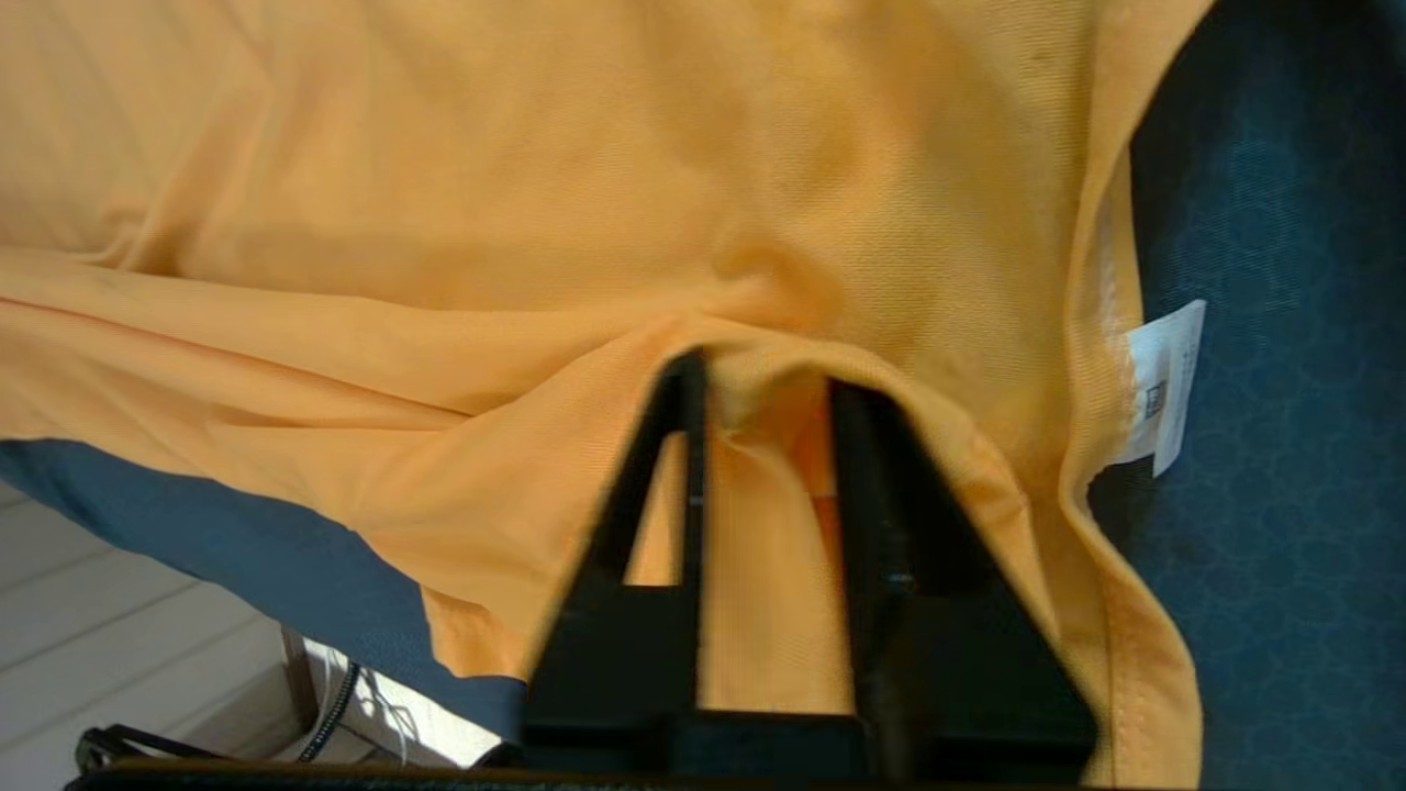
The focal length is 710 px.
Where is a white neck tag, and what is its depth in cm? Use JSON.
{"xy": [1162, 383], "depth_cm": 11.2}
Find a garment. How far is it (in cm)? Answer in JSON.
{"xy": [548, 165], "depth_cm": 15.1}
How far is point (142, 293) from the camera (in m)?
0.220
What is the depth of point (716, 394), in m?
0.127
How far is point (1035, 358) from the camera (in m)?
0.117
